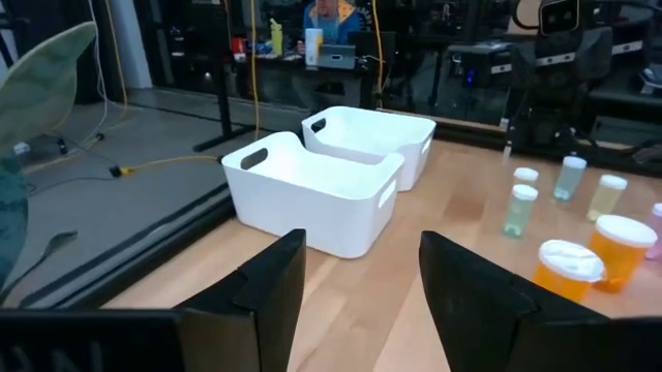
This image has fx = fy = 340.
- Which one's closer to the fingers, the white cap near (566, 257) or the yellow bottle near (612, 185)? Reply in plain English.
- Given the white cap near (566, 257) and the yellow bottle near (612, 185), the closer one to the gripper is the white cap.
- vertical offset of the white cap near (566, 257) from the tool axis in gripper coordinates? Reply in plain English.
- For the arm to point straight at the white cap near (566, 257), its up/down shift in the tool frame is 0.089 m down.
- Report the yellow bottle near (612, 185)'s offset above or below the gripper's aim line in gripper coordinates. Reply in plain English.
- The up/down move of the end effector in its own frame that lines it up with the yellow bottle near (612, 185) is 0.078 m down.
